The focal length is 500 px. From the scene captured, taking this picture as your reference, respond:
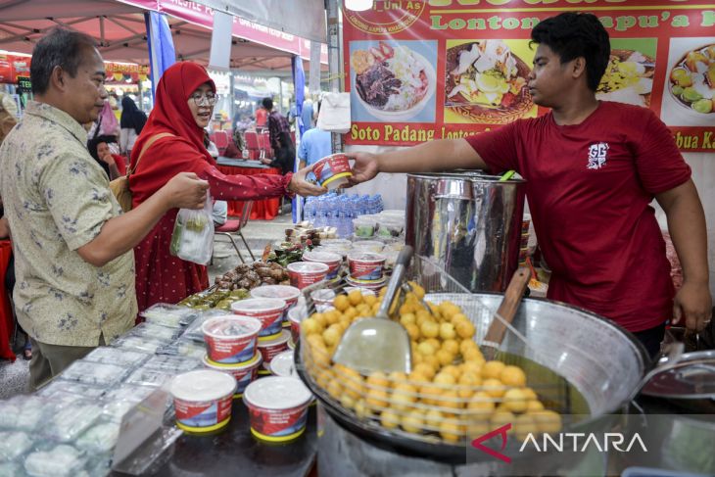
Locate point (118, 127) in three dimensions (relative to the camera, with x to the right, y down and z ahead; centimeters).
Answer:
(-306, -141, 636)

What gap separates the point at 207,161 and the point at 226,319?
1.48 m

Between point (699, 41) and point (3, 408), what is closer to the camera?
point (3, 408)

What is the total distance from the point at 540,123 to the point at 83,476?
1.94m

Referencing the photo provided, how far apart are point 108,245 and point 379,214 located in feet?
6.35

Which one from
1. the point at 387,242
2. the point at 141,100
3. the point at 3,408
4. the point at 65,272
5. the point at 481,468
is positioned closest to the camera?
the point at 481,468

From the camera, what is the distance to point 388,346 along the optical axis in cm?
92

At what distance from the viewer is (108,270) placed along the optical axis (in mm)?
1890

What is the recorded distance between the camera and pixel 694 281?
6.20 ft

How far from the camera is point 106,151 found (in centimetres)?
587

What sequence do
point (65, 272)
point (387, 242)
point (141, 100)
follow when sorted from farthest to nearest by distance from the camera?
point (141, 100) → point (387, 242) → point (65, 272)

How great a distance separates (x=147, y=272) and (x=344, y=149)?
162cm

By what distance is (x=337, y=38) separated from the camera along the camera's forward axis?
3385mm

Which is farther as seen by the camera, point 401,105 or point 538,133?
point 401,105

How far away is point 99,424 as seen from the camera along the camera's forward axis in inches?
46.9

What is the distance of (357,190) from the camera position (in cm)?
376

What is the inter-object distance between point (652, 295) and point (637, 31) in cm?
197

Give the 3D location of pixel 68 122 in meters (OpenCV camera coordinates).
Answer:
(-1.03, -0.41, 1.77)

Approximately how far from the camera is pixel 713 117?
3066 millimetres

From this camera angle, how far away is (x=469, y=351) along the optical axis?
1.08 meters

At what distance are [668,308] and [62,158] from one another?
228 cm

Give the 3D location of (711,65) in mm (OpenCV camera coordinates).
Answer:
(2133, -1044, 2996)

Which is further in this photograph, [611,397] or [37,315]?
[37,315]
